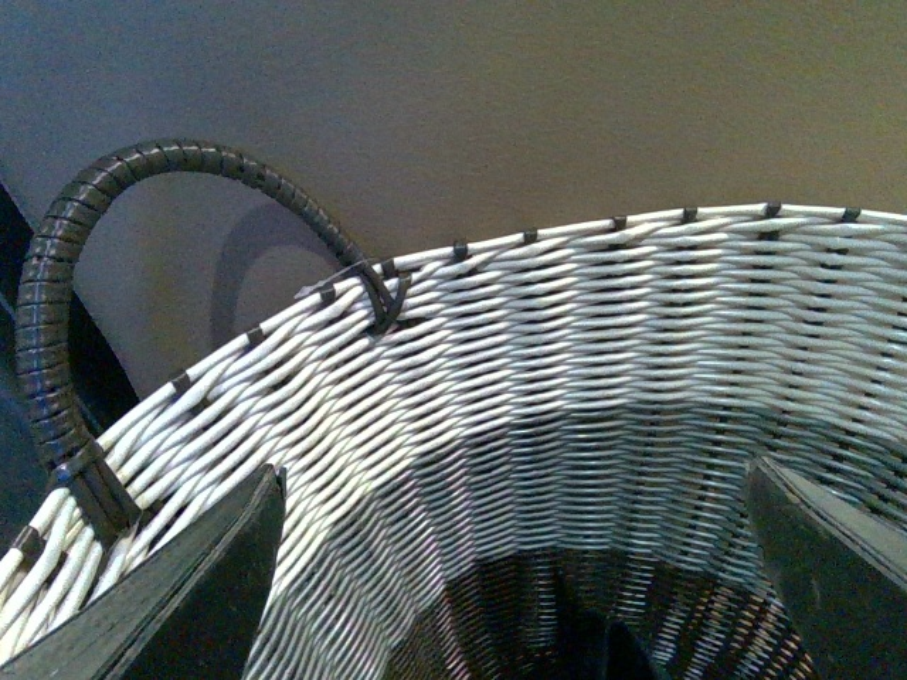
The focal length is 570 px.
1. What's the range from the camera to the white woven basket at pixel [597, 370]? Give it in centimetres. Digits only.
31.5
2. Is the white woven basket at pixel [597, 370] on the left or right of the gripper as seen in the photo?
right
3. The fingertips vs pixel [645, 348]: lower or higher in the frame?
lower
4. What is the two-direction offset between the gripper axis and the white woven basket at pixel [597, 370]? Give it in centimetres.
right: 7.1 and down: 10.0
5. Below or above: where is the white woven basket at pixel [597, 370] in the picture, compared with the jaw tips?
above
